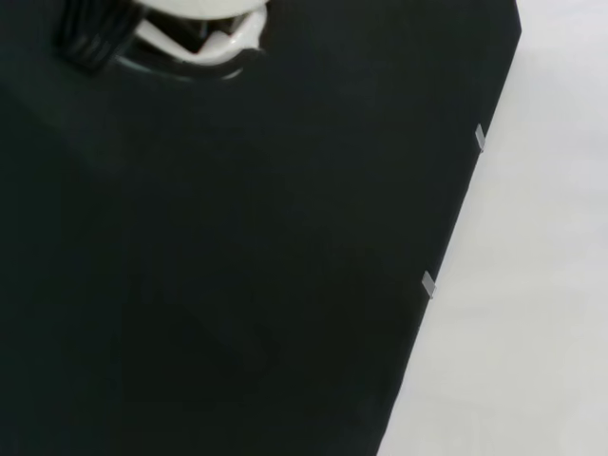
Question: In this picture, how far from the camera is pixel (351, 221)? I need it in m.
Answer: Approximately 0.62 m.

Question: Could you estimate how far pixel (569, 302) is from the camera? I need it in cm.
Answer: Approximately 76 cm.

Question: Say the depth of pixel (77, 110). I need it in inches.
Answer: Approximately 14 in.

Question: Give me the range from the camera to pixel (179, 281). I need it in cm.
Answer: Approximately 43 cm.

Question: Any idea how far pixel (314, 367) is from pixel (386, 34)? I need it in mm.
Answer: Approximately 368 mm.

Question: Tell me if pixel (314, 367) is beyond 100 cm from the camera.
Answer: No.

